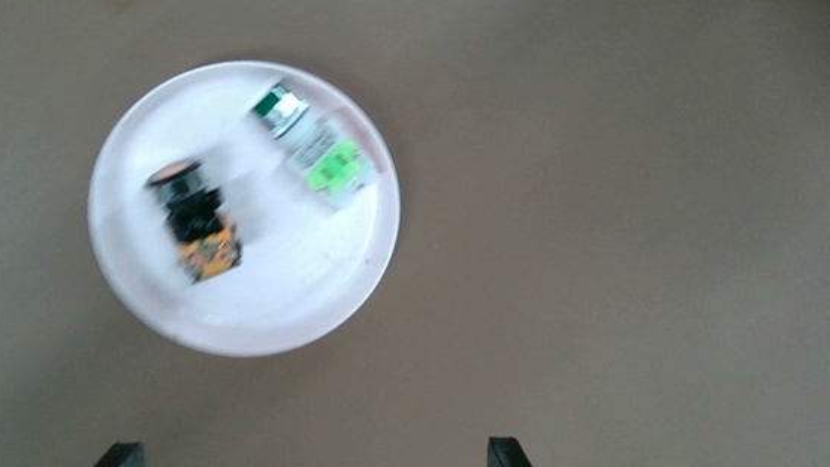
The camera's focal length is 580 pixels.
Q: If the centre marker had to be moved to sit on the plate at pixel [283, 280], should the marker go right or left?
A: Left.
Q: Which way must the camera pan, right or left, for the plate at pixel [283, 280] to arrive at the middle of the frame?
A: Left.
